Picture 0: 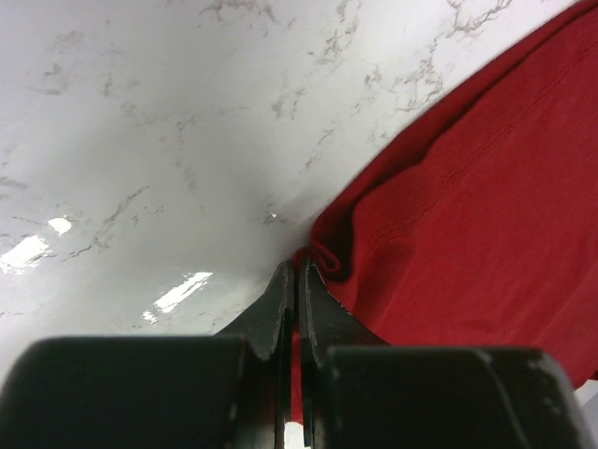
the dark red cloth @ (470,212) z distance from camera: 18.5 centimetres
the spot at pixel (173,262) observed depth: 12.6 centimetres
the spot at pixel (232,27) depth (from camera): 9.8 centimetres
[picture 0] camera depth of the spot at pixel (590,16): 15.5 centimetres
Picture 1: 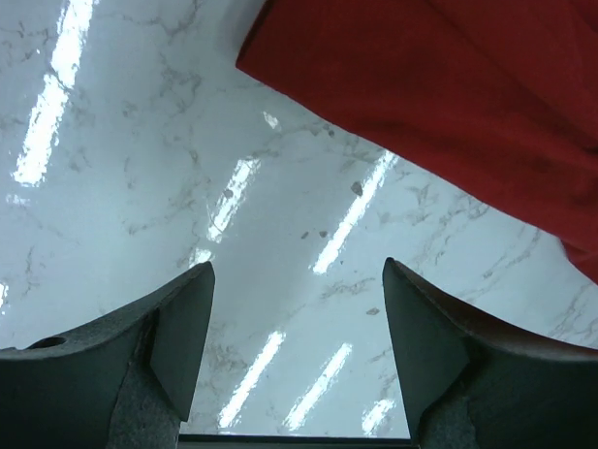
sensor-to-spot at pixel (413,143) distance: 21.4 centimetres
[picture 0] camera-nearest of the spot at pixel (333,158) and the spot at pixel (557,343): The spot at pixel (333,158)
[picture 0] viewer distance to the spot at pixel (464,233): 19.1 centimetres
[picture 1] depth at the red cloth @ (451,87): 20.5 centimetres
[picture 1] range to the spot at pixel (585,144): 23.7 centimetres
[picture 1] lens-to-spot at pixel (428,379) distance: 9.8 centimetres
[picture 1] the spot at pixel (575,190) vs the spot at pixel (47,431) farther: The spot at pixel (575,190)
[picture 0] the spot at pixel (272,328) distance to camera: 8.4 centimetres
